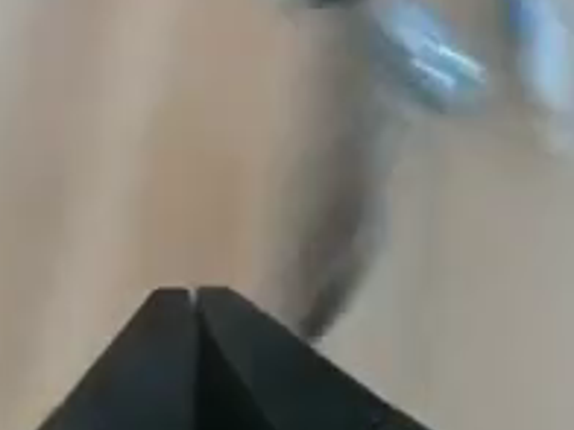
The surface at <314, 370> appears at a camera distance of 84mm.
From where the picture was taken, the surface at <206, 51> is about 269mm away.
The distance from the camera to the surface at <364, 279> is 249mm.
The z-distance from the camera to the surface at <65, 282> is 239mm.
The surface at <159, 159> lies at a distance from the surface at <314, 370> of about 177mm.
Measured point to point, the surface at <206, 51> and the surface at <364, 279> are 78mm apart.
